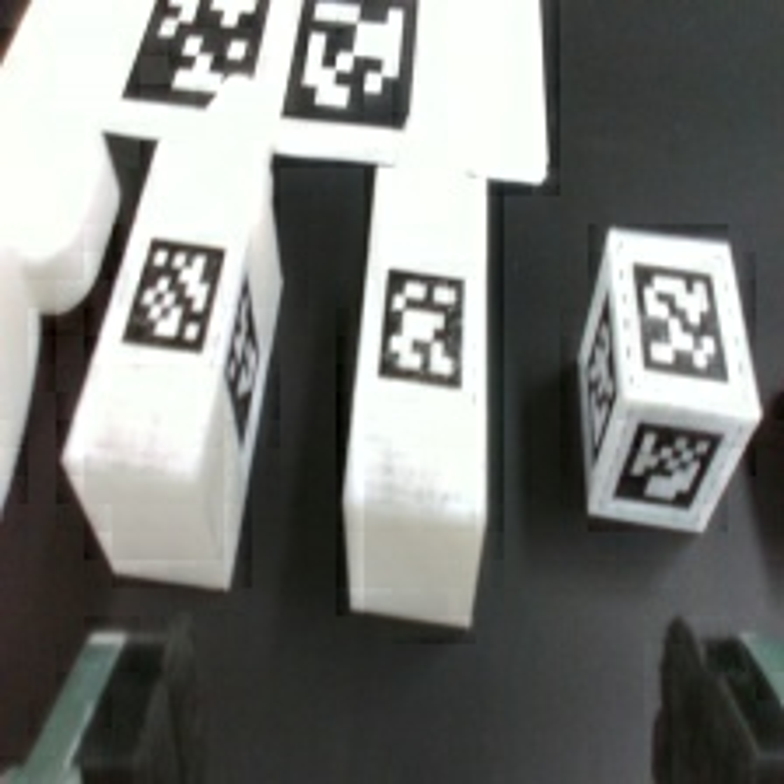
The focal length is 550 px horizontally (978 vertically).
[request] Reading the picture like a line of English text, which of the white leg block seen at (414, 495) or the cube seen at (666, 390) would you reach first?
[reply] The white leg block
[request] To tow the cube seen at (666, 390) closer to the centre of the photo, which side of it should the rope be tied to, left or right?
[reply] Left
